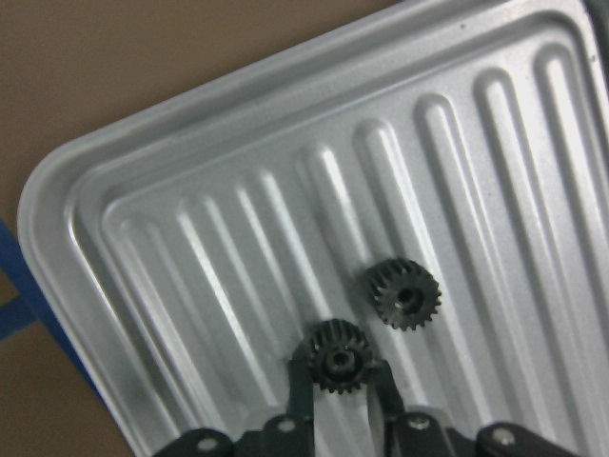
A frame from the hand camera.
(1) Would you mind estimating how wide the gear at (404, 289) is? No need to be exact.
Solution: 2 cm wide.
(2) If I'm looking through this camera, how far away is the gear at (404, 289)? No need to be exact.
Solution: About 14 cm.
